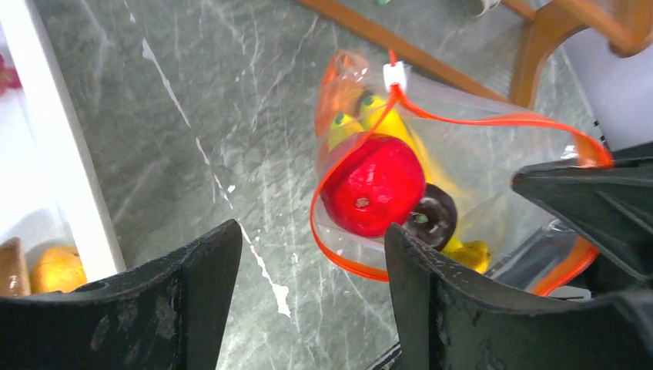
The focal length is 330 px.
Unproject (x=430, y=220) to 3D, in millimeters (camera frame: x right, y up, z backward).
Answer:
(80, -25, -254)

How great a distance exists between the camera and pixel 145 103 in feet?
1.09

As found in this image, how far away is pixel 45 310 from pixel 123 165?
0.32 meters

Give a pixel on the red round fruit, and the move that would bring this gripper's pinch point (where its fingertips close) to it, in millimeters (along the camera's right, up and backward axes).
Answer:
(373, 186), offset (36, 18, -59)

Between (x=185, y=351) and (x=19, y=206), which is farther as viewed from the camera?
(x=19, y=206)

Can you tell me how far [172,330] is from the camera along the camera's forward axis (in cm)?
8.2

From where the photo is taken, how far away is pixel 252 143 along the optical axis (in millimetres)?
365

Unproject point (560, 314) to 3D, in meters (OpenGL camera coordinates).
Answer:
(0.030, -0.016, -0.041)

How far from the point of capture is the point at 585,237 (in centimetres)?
17.4

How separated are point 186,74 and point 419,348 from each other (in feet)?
1.15

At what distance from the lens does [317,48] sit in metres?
0.40

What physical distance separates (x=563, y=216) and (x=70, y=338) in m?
0.21

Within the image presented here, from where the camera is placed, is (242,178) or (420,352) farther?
(242,178)

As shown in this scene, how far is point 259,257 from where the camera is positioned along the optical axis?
14.02 inches

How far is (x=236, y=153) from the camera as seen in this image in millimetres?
359

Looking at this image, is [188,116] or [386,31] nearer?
[188,116]

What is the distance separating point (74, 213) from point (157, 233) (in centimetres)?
14.9

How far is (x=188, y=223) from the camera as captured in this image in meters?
0.34
